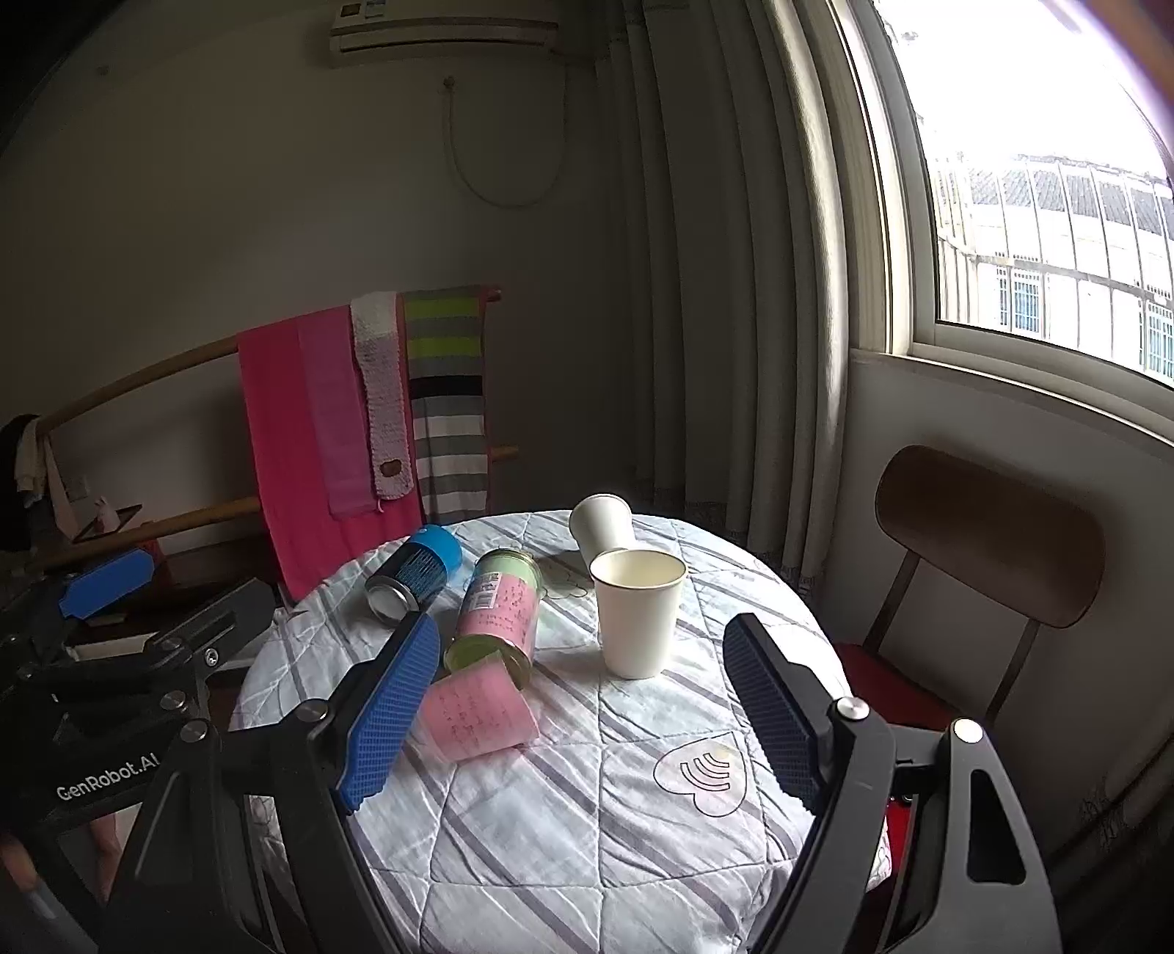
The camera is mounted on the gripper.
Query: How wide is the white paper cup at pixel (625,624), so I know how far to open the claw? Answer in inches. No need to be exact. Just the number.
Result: 2
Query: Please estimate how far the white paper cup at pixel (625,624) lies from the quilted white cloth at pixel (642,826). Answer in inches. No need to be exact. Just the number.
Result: 6
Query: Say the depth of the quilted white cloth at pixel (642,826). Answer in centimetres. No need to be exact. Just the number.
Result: 21
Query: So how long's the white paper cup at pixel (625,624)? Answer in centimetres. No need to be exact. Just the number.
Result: 10
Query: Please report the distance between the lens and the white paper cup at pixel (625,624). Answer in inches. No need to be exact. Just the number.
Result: 13
